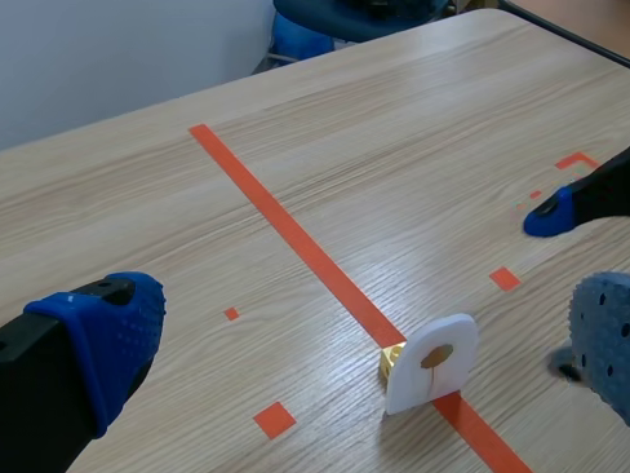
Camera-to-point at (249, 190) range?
470 millimetres

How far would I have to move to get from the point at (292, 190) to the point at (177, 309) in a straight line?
159 millimetres

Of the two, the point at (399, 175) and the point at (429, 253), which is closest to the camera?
the point at (429, 253)

